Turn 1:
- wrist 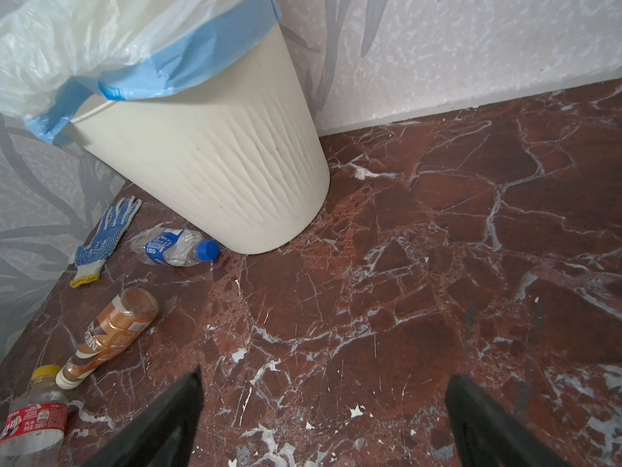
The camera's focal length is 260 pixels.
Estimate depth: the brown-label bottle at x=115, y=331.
13.7 inches

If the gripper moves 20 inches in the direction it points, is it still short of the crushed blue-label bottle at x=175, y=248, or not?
No

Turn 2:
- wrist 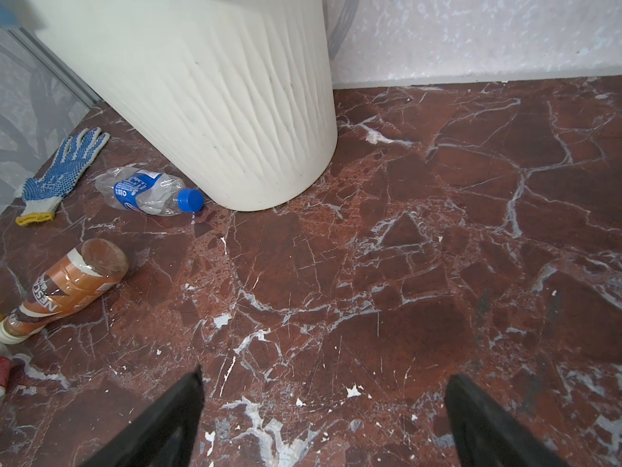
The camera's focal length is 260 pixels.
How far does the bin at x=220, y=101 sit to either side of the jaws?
Left by 3.1 inches

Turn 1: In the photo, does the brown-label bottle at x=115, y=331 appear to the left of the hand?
Yes

